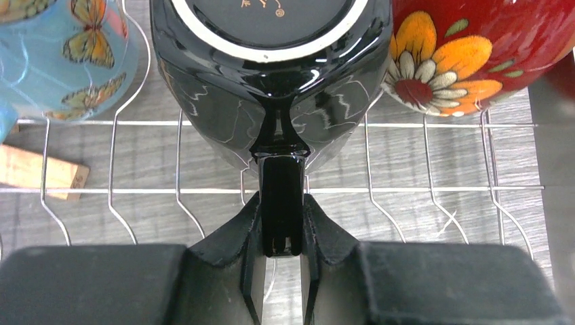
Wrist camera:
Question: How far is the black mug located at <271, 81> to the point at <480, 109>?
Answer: Approx. 5.8 inches

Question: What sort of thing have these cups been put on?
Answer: A metal wire rack

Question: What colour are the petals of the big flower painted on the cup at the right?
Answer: The big flower's petals are orange.

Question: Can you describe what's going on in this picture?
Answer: A dark gripper reaches in from the bottom of the view and is at the handle of an upside-down black mug. A light blue cup with butterflies is on the left and a red one with a painted flower is on the right. They are all over a wire rack, with a grey speckled surface beneath it.

